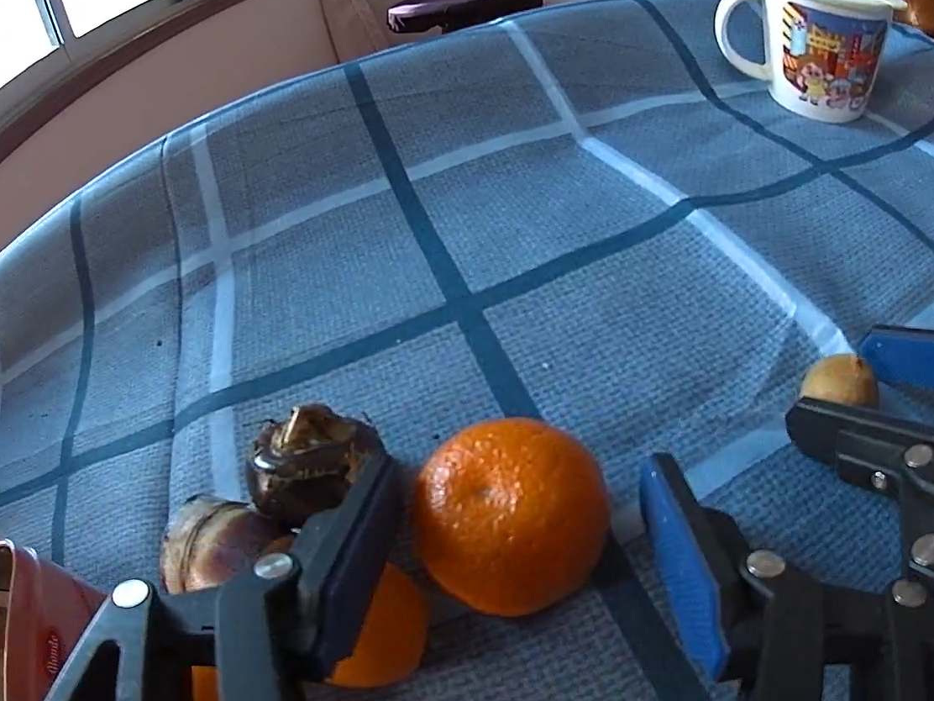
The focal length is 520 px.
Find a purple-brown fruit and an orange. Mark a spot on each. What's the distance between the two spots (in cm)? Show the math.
Purple-brown fruit: pixel (211, 539), depth ≈ 10.5 cm
Orange: pixel (510, 497), depth ≈ 10.2 cm
Difference across the image ≈ 7.8 cm
Depth difference = 10.5 - 10.2 = 0.3 cm
Total distance = sqrt(difference across the image^2 + depth difference^2) = sqrt(7.8^2 + 0.3^2) = 7.8 cm
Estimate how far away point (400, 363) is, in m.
0.182
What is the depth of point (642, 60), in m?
0.295
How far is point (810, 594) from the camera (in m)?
0.064
